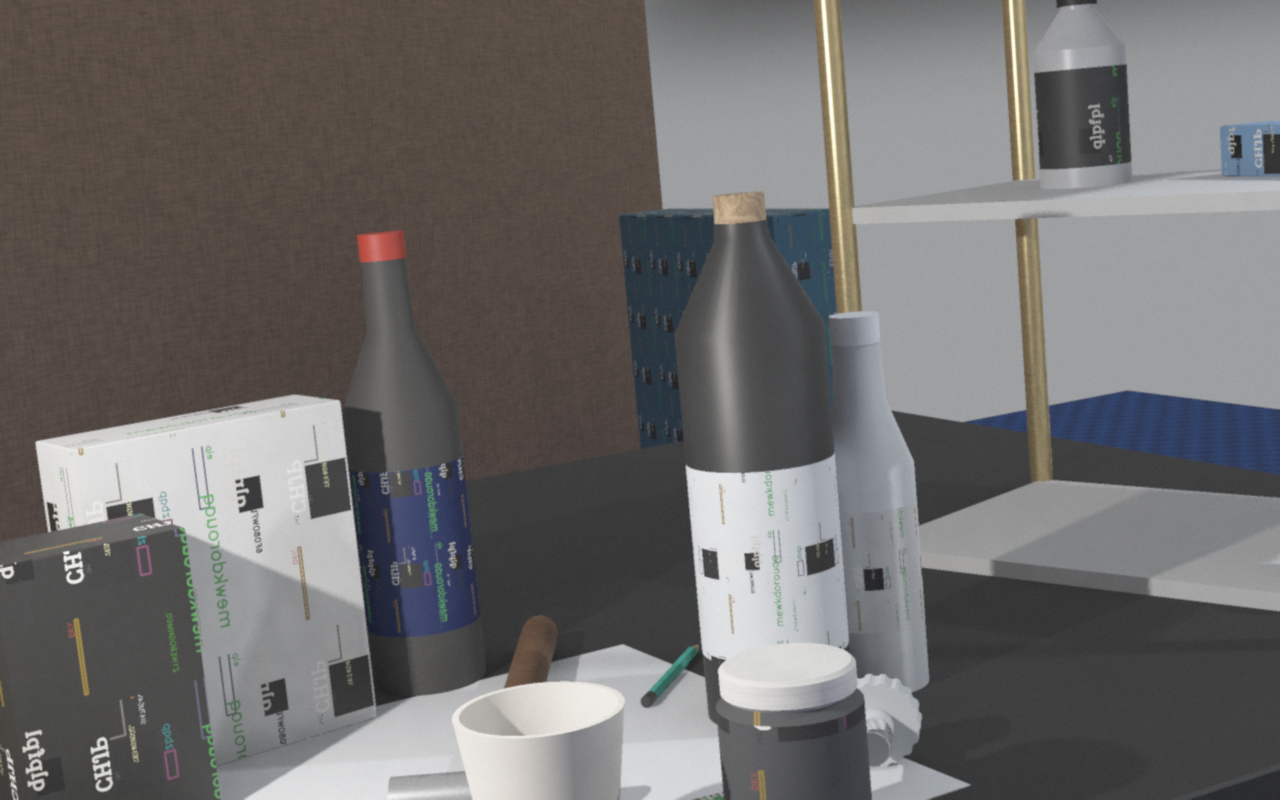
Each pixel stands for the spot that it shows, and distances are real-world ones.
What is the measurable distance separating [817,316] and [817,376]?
0.117 ft

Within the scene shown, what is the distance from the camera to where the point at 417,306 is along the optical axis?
16.843ft

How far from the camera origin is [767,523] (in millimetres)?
1056

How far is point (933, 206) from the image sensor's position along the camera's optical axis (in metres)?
1.359

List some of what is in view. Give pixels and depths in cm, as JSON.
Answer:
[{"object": "pencil", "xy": [669, 677], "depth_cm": 118.1}]

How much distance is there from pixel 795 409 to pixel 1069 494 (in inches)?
23.33

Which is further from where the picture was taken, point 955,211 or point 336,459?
point 955,211

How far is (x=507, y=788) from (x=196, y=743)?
253mm

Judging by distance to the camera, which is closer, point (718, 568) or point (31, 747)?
point (31, 747)

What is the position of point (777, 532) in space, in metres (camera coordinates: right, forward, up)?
(0.079, 1.058, -0.076)

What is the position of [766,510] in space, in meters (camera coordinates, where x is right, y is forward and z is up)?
(0.072, 1.055, -0.063)

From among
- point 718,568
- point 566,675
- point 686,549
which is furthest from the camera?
point 686,549

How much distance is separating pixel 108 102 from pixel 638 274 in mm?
1283

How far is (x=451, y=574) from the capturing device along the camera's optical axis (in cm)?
120.9

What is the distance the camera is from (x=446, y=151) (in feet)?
17.189

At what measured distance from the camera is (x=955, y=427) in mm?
1999

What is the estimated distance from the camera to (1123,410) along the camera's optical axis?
22.151 feet

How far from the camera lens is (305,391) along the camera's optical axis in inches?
187.23
